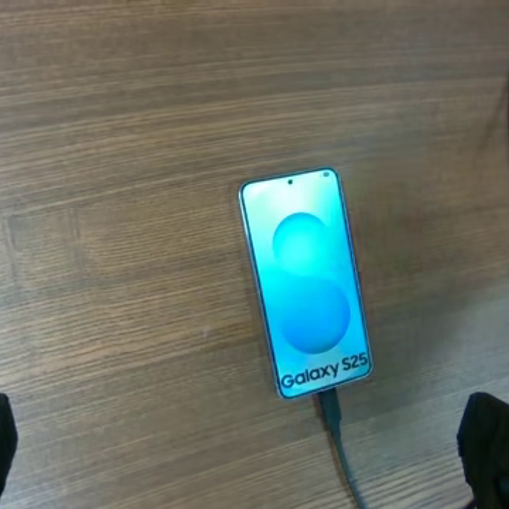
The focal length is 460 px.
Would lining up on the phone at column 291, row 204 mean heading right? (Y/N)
Y

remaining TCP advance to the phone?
around 8.4 inches

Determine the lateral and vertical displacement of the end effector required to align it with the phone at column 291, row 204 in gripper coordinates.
right 1.3 inches, down 1.2 inches

